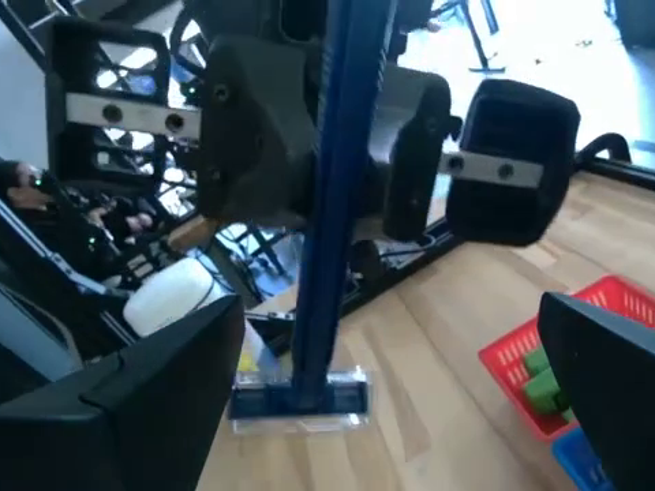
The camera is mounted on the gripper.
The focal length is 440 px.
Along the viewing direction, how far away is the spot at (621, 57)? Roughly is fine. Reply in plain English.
Around 3490mm.
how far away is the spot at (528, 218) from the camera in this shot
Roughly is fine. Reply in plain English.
Approximately 170mm.
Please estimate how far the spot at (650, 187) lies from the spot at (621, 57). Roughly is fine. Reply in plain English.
Straight line: 3856mm.
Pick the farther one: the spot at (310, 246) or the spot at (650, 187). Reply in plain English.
Looks like the spot at (650, 187).
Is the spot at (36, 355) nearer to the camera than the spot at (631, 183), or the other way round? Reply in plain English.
The spot at (631, 183) is in front.
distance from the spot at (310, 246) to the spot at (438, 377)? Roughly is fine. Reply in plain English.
~449mm
